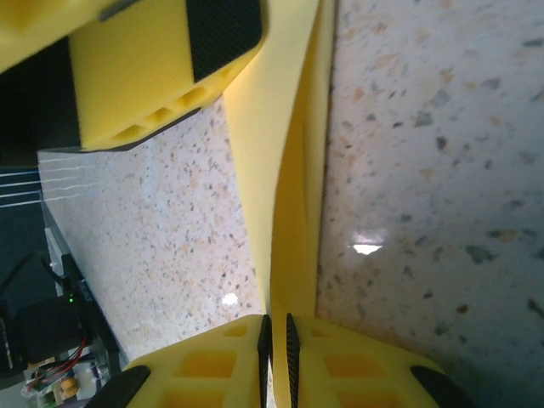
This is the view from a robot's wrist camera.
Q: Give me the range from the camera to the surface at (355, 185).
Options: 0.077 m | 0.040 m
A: 0.077 m
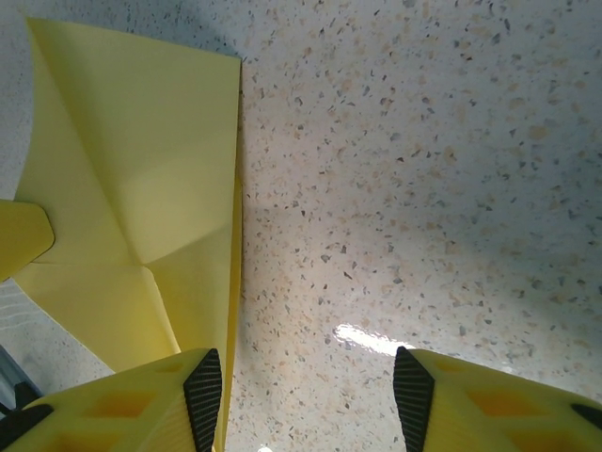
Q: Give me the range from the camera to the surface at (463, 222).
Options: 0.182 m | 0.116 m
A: 0.116 m
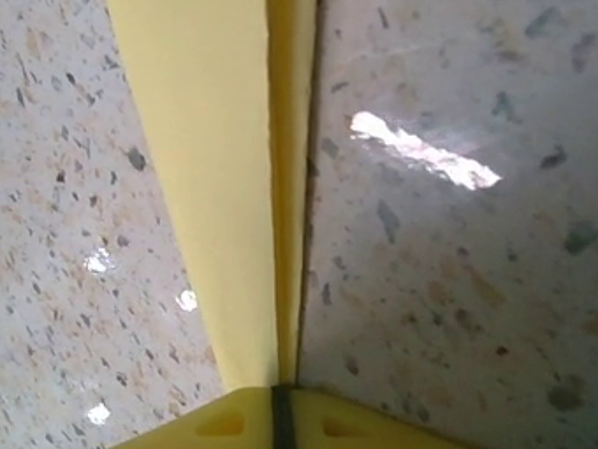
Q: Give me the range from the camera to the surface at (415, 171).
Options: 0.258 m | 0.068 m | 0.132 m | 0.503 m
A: 0.068 m
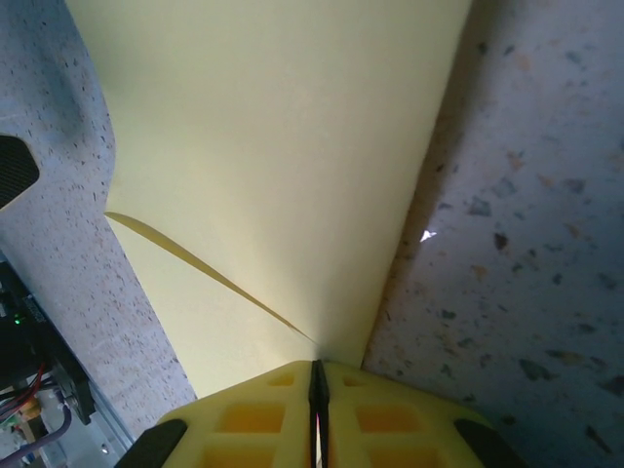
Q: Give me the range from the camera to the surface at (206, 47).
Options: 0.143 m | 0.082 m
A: 0.082 m
